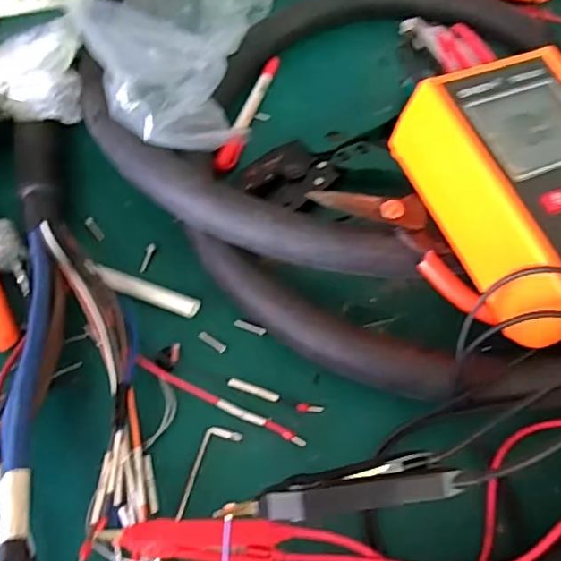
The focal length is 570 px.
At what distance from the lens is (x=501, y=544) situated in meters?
0.315

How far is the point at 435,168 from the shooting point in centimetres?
33.3

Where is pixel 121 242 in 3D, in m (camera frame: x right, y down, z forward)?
(-0.116, -0.028, 0.420)

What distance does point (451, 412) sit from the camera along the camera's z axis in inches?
12.96

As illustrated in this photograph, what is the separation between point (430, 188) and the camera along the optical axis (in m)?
0.342

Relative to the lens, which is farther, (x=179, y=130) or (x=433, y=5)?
(x=433, y=5)

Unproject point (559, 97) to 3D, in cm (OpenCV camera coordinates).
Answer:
(16.6, -10.9, 33.0)

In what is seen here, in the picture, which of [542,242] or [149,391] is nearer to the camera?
[542,242]

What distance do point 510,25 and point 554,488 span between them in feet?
1.322

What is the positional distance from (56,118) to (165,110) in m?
0.109

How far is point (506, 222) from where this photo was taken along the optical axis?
29.3 cm

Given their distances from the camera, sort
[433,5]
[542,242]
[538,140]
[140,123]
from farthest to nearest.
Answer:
1. [433,5]
2. [140,123]
3. [538,140]
4. [542,242]

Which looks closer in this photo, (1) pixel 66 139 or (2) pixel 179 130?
(2) pixel 179 130

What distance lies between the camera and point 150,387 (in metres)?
0.346

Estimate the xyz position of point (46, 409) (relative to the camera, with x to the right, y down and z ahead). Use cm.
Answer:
(-13.8, 7.6, 34.5)

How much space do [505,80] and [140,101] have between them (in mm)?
220

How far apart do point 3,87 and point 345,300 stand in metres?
0.289

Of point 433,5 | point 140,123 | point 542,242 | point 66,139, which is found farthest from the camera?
point 433,5

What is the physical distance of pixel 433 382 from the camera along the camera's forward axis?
0.330 m

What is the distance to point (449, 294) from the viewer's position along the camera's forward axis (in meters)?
0.337

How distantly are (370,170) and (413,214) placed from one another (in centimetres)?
9.3

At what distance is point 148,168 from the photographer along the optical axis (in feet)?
1.232

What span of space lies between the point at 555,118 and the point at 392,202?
0.344ft
